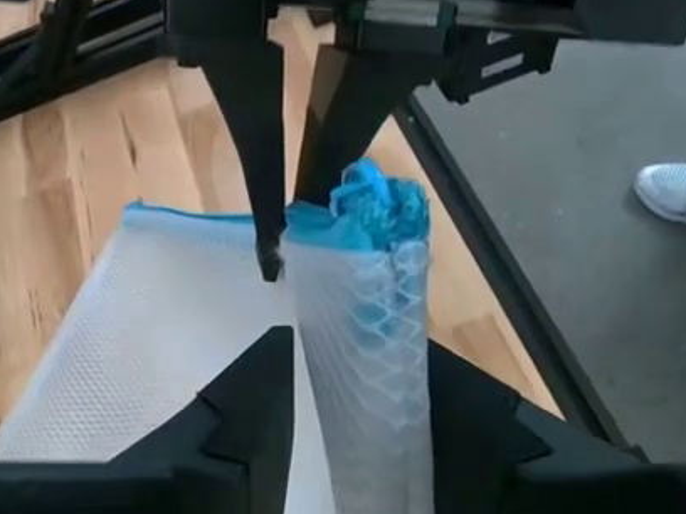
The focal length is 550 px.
How far off is the spot at pixel 673,17 from the spot at pixel 474,435? Give it in m. Answer in JSON. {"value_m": 0.115}
How far off is the spot at pixel 617,363 from the spot at pixel 91,382? Give it in m. Answer in JSON. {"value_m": 0.896}
How far off is the spot at pixel 300,499 from the spot at pixel 490,136? Give it in m. Answer in JSON. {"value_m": 1.085}
Which of the two, the spot at pixel 300,499 or the spot at pixel 617,363, is further from the camera? Answer in JSON. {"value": "spot at pixel 617,363"}
depth check: the spot at pixel 490,136 beyond the spot at pixel 673,17? Answer in JSON. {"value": true}
I want to know how far the spot at pixel 357,335 is from the camera. Give it in m. Answer in JSON. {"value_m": 0.087}
Of the spot at pixel 474,435 and the spot at pixel 91,382, which is a longer way from the camera? Answer in JSON. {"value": "spot at pixel 91,382"}
